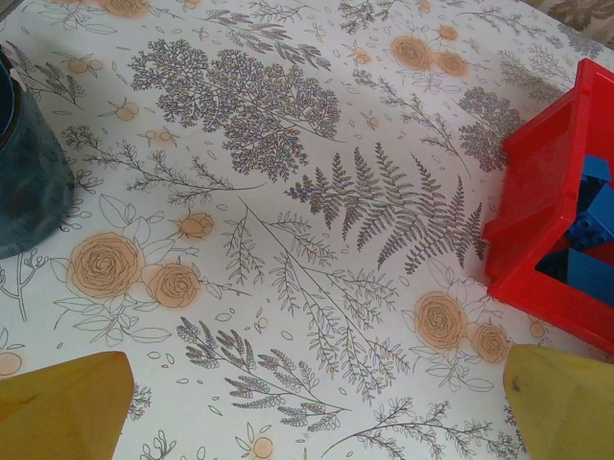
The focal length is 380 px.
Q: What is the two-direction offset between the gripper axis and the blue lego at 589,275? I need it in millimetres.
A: 193 mm right, then 69 mm down.
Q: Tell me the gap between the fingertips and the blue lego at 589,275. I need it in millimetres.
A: About 254 mm.
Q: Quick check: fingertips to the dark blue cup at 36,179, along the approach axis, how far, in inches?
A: About 3.8 in.
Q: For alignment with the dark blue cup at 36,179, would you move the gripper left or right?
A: Left.
